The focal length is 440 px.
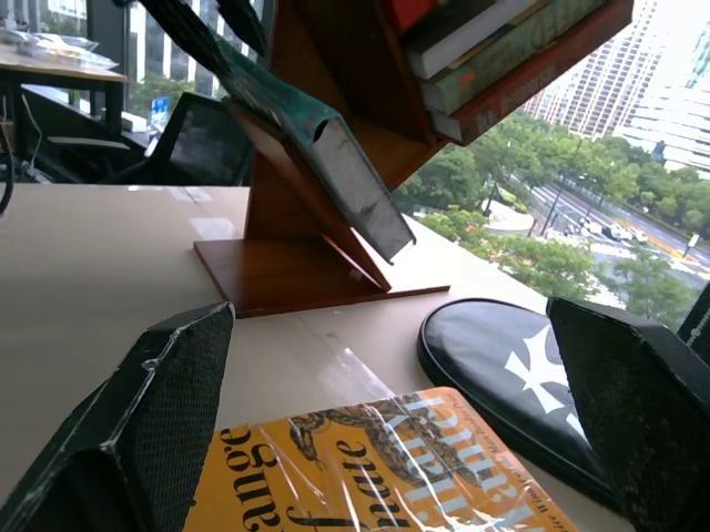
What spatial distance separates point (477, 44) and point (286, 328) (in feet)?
0.89

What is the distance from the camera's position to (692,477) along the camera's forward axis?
6.1 centimetres

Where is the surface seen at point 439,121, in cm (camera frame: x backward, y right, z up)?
(-35.9, 7.4, 11.9)

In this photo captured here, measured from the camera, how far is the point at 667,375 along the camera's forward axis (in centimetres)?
6.5

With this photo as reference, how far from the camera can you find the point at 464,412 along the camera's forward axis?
0.28 meters

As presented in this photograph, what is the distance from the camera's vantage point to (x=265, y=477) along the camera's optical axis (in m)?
0.20

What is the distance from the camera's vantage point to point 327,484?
207 mm

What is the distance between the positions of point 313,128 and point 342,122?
2.1 centimetres

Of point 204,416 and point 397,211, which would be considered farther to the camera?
point 397,211

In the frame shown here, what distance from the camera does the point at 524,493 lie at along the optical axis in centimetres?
22.7

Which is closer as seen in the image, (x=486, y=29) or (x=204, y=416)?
(x=204, y=416)

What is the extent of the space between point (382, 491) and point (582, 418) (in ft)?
0.49

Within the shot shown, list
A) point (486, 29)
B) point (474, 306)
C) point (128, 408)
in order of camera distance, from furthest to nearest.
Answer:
1. point (474, 306)
2. point (486, 29)
3. point (128, 408)

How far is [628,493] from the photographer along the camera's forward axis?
7.3 centimetres

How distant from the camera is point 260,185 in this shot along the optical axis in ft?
1.53

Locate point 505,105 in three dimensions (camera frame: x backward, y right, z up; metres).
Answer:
(-0.340, 0.122, 0.125)

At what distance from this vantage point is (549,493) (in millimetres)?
255

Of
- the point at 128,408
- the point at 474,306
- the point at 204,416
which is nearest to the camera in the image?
the point at 128,408

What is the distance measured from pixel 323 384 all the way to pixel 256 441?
0.10m

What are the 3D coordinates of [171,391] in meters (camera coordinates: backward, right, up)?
(-0.071, -0.029, -0.020)

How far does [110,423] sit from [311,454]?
0.585 feet

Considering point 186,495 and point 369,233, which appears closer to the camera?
point 186,495
